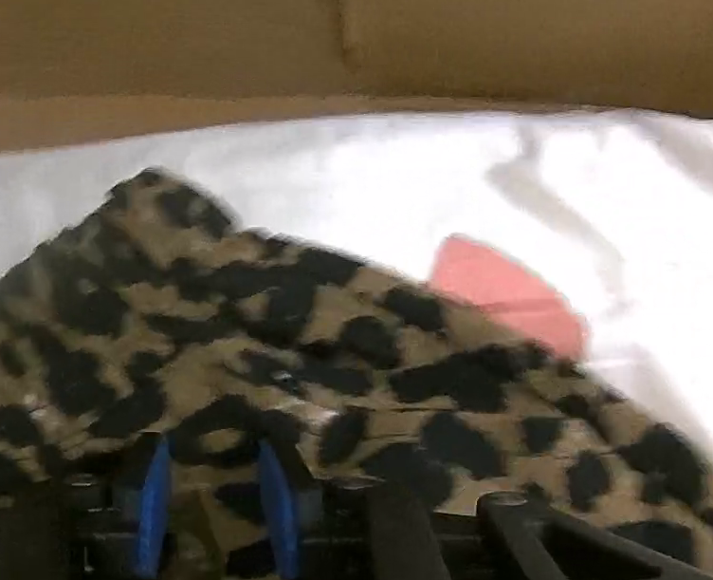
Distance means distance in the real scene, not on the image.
direct distance point (430, 121)–point (100, 262): 4.5in
point (430, 121) observed depth: 8.9in
distance from camera to point (190, 175): 8.6in
camera range to point (135, 11): 8.1in
